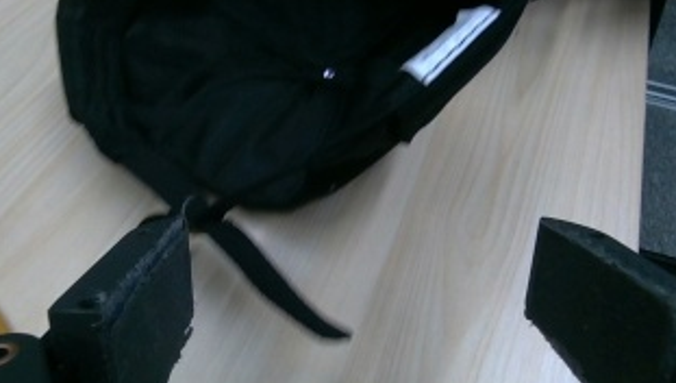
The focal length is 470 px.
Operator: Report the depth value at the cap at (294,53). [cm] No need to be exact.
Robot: Estimated at 28 centimeters.
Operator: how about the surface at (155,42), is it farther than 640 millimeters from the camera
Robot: No.
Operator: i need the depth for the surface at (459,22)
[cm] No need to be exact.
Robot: 16 centimeters or so.
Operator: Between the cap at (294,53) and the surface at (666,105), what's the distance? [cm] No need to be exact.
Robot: Roughly 139 centimeters.
